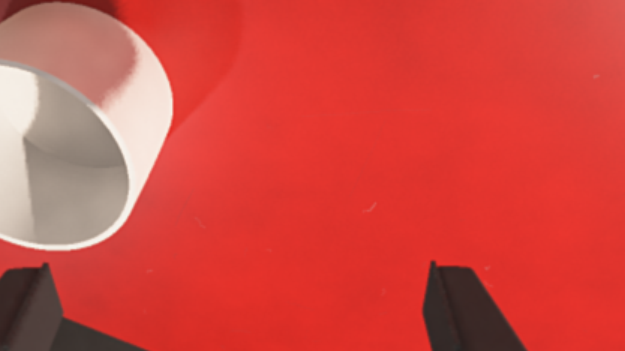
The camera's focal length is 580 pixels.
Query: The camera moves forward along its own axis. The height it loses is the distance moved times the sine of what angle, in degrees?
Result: 53 degrees
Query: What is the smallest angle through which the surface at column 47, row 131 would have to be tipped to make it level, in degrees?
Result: 0 degrees
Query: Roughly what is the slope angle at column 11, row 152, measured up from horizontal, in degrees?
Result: 88 degrees
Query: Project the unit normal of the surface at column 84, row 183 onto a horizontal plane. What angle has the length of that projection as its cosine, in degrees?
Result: 2 degrees
